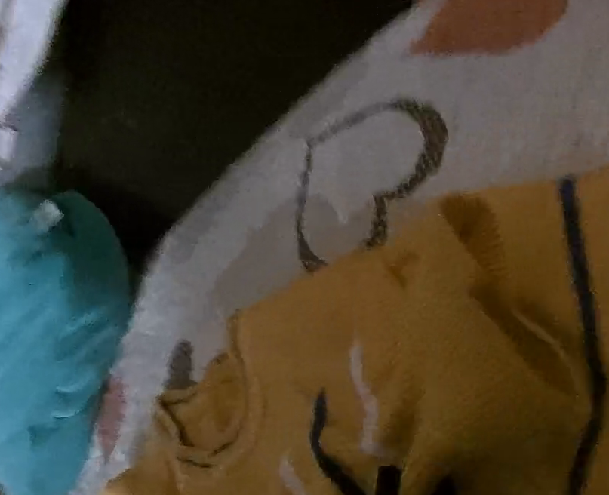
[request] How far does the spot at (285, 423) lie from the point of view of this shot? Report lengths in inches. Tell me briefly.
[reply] Relative to the camera, the spot at (285, 423) sits at a depth of 7.9 inches.
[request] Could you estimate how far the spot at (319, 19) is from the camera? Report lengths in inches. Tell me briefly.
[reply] In this image, the depth of the spot at (319, 19) is roughly 13.4 inches.
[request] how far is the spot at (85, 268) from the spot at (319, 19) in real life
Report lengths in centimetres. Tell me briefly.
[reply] The spot at (85, 268) lies at a distance from the spot at (319, 19) of about 30.7 centimetres.
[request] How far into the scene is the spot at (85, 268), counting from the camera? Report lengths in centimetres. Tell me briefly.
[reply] From where the picture was taken, the spot at (85, 268) is about 43.0 centimetres away.
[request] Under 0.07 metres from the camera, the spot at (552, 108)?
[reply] No
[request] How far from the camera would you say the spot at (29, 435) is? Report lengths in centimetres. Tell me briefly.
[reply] From the lens, the spot at (29, 435) is about 41.4 centimetres away.
